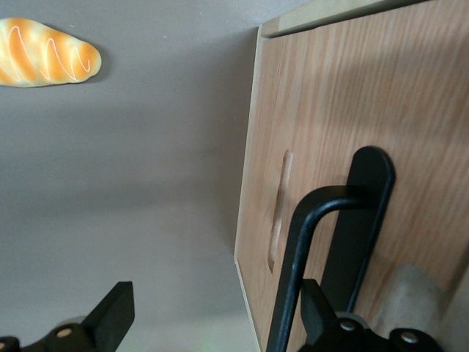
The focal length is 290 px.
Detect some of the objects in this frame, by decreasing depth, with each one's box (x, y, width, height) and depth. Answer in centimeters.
1. bread roll toy: [0, 18, 101, 69], 27.8 cm
2. wooden cabinet: [235, 0, 234, 351], 12.1 cm

